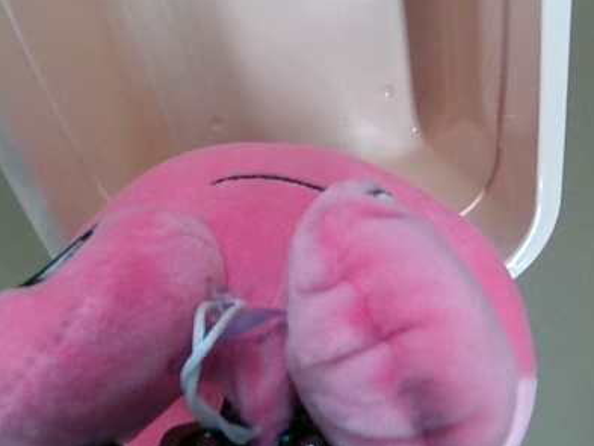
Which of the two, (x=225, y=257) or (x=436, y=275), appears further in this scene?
(x=225, y=257)

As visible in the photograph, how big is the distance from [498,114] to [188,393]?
0.797 ft

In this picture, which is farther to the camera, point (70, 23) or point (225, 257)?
point (70, 23)

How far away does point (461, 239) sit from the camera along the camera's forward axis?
0.453ft

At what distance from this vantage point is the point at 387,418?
3.67 inches

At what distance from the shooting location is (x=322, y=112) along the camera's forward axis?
38.4 cm

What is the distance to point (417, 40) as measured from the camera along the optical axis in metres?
0.356

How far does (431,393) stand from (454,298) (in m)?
0.016

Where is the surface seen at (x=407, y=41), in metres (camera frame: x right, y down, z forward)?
(0.069, -0.113, 0.358)

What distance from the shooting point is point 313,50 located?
36.0 cm

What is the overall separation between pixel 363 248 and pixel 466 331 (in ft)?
0.071

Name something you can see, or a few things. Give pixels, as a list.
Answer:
- toy (283, 277)

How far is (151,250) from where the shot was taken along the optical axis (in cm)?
11.0

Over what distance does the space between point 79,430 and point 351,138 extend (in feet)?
1.037

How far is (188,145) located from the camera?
395mm

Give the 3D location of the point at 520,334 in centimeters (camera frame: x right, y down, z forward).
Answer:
(4.9, 2.4, 12.7)

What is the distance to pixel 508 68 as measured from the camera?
10.50 inches

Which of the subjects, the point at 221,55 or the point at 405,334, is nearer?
the point at 405,334
